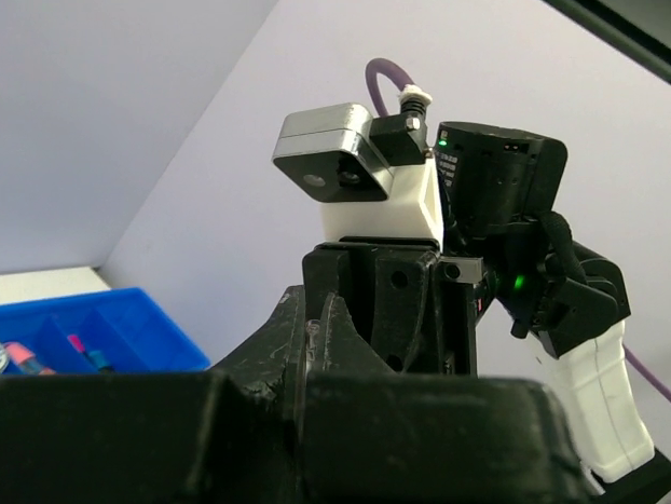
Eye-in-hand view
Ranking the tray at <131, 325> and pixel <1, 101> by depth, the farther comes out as the tray at <131, 325>.
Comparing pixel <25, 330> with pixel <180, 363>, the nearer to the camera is pixel <25, 330>.
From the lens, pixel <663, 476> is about 34.8 centimeters away.
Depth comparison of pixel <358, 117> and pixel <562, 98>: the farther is pixel <562, 98>.
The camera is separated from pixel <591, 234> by 63.5 centimeters.
